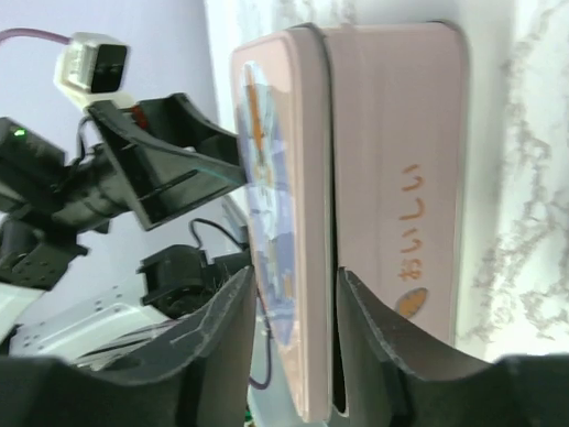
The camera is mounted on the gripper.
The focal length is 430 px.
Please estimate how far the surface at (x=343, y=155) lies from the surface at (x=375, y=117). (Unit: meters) 0.019 meters
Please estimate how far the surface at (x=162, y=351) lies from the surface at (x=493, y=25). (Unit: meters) 0.152 meters
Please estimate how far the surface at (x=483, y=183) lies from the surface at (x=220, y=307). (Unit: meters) 0.119 meters
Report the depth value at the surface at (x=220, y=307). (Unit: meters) 0.108 meters
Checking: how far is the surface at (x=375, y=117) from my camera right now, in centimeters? 15.7 centimeters
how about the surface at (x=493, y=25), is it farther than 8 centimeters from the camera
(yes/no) yes
